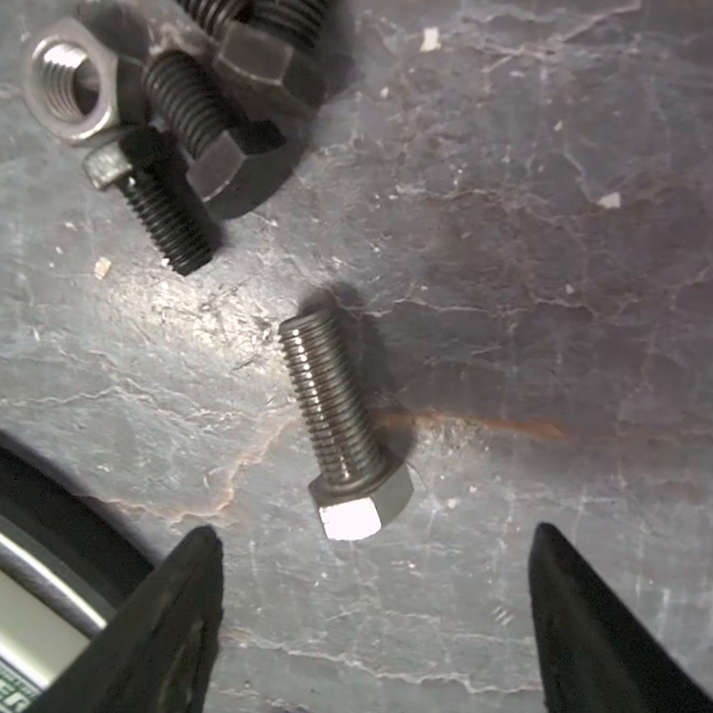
Query: Forward gap along the approach axis between gripper tips and the silver screw at pixel x=345, y=425? Reply in plain English.
Result: 2.6 cm forward.
Query: From the wrist camera's point of view, how high or low is the silver screw at pixel x=345, y=425 relative to the gripper's aim? Reply in plain English.
Result: Around 0.9 cm up, I think.
Query: Lateral offset, tool tip to the silver screw at pixel x=345, y=425? Reply in plain English.
Result: 0.6 cm left.
